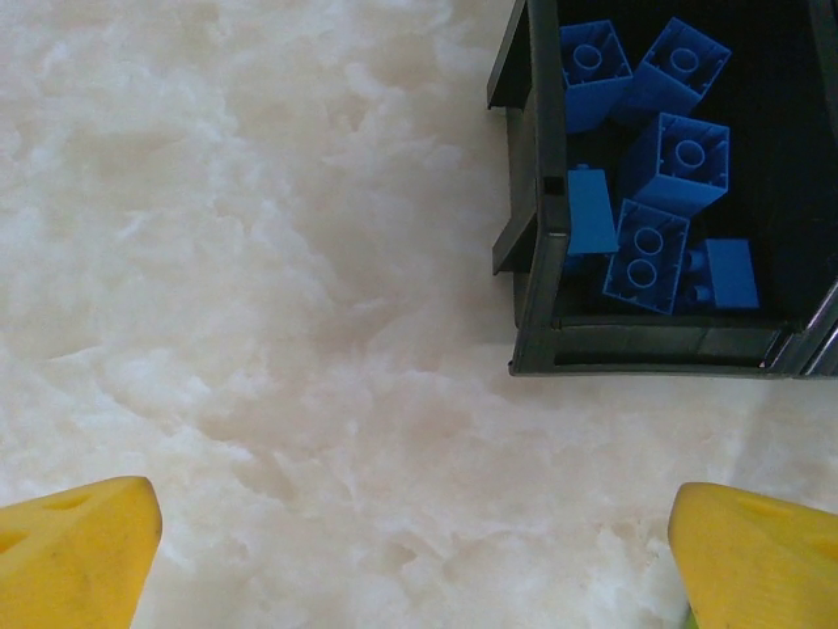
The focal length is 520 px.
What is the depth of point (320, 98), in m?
0.264
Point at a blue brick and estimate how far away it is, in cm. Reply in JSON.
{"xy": [644, 271], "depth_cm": 22.8}
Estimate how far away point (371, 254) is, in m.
0.244
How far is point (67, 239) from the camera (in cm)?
23.7
